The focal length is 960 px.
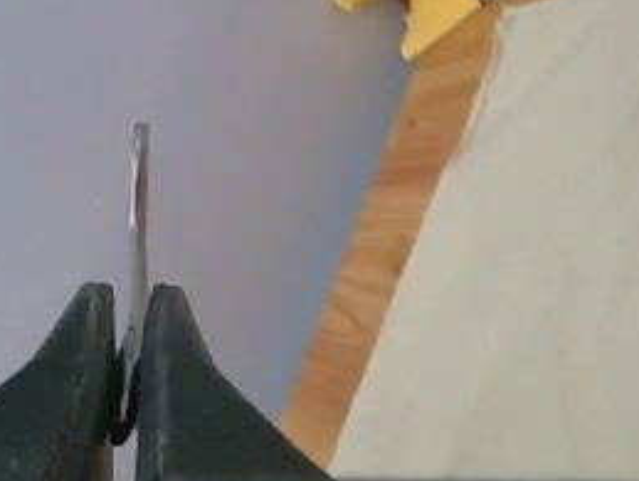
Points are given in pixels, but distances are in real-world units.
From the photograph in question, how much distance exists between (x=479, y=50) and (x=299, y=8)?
19.8cm

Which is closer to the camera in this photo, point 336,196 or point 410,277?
point 410,277

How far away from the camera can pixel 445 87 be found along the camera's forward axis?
0.813m

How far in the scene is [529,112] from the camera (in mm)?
681

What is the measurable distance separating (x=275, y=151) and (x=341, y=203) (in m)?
0.082

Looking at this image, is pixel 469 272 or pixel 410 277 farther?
pixel 410 277

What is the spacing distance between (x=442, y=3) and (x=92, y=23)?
31.0 cm

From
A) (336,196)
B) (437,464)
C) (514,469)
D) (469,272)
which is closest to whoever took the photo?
(514,469)

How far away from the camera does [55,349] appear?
0.112m

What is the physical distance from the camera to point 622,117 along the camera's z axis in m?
0.591

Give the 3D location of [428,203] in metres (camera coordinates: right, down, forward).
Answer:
(0.082, -0.030, 0.766)

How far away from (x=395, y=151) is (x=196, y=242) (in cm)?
19.6

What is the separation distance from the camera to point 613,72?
614 millimetres

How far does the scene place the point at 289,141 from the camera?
2.963ft

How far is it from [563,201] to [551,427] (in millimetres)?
144

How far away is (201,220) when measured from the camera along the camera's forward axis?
87.3 cm

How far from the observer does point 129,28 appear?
2.751 feet

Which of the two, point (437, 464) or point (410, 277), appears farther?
point (410, 277)

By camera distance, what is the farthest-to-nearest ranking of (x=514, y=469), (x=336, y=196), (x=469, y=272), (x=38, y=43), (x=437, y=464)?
(x=336, y=196) > (x=38, y=43) > (x=469, y=272) > (x=437, y=464) > (x=514, y=469)

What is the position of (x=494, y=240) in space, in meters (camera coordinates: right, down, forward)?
(0.113, -0.001, 0.657)

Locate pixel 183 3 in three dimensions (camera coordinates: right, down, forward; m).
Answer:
(-0.123, -0.216, 0.857)

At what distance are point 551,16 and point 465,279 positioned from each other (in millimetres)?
201

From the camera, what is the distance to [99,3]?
32.53 inches
